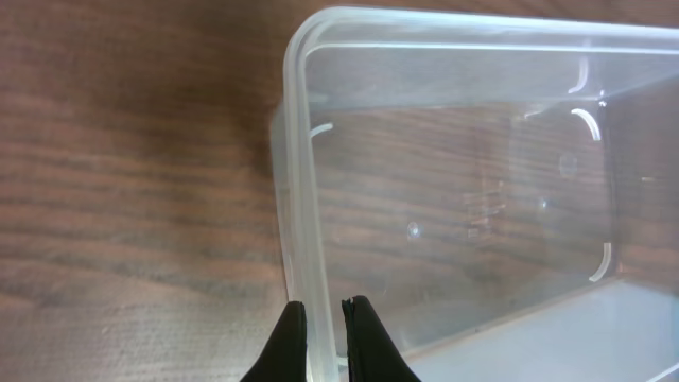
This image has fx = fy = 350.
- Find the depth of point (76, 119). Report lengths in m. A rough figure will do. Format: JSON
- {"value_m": 0.16}
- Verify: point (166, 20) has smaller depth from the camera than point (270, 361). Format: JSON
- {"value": false}
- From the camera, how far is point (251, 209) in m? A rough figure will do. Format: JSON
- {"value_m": 0.19}
